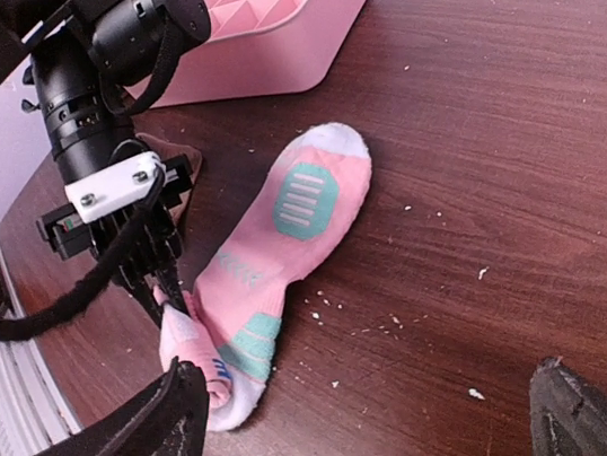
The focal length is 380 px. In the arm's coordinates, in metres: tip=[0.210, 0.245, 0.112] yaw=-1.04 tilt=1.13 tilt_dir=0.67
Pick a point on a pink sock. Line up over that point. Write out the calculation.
Pink sock: at (306, 207)
Where the gripper would land: (428, 414)
Offset right in the picture ~ -0.064 m
Offset up in the picture ~ 0.130 m
Picture right, in the arm's axes = (cos(yaw), sin(yaw)) = (cos(-1.04), sin(-1.04)) = (0.506, -0.862)
Picture up, in the arm's axes = (-sin(yaw), cos(yaw)) = (0.862, 0.506)
Move = offset right * picture right + offset up * picture up = -0.064 * (0.506, -0.862) + 0.130 * (0.862, 0.506) = (0.080, 0.121) m
New position = tip + move = (0.210, 0.245) + (0.080, 0.121) = (0.290, 0.366) m
Length of the move = sqrt(0.080**2 + 0.121**2) = 0.145 m
Lined up before the move (within 0.02 m)? 0.145 >= 0.02, so no
